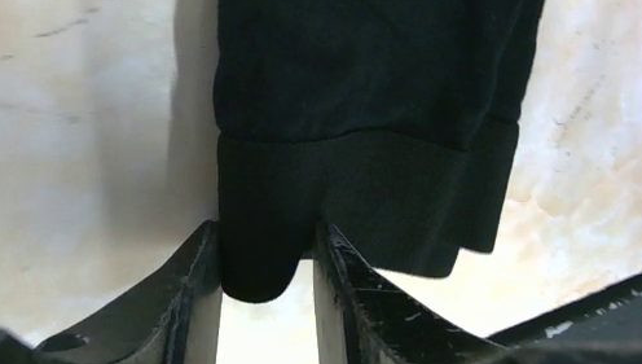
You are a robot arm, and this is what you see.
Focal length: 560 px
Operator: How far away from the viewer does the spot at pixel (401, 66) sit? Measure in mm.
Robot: 147 mm.
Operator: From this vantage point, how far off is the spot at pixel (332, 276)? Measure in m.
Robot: 0.108 m.
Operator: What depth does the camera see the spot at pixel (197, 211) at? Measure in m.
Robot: 0.147 m.
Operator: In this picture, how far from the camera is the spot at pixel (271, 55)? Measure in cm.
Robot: 12.2 cm.
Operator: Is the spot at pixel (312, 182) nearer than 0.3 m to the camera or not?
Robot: Yes.
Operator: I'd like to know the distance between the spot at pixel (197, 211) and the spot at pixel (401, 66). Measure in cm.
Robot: 6.6 cm.
